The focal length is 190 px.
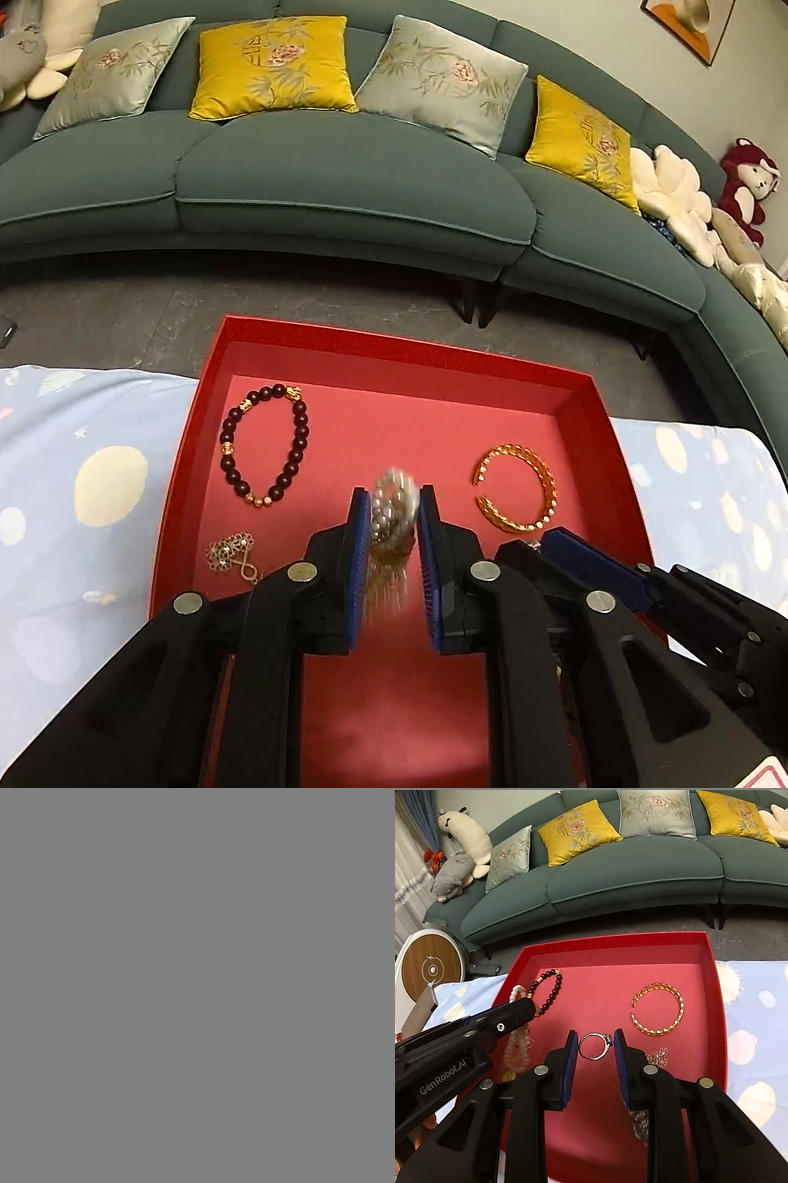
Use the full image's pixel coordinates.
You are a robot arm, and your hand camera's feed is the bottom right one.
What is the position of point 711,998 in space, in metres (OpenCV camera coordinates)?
(0.110, 0.012, 0.144)

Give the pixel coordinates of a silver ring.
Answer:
(596,1046)

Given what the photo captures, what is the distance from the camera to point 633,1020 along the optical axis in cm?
18.4

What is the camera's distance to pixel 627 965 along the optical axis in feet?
0.76

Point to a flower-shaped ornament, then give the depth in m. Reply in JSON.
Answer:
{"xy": [660, 1056], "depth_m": 0.154}

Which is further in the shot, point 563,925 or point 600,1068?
point 563,925

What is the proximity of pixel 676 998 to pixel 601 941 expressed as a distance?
106 millimetres

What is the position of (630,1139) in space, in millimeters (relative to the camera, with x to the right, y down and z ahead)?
(33, 131, 116)

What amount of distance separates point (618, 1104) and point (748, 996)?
0.17 metres

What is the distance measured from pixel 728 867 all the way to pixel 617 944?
24.49 inches

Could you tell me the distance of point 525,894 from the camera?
731 mm

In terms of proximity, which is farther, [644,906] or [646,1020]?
[644,906]

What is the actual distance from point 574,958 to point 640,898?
20.04 inches

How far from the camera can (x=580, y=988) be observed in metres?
0.24

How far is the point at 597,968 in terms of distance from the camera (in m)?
0.25

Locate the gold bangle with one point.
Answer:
[658, 1014]

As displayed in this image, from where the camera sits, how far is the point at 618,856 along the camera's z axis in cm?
59.7

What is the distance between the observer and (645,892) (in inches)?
22.90

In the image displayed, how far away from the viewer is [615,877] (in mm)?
574

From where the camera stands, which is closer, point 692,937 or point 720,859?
point 692,937
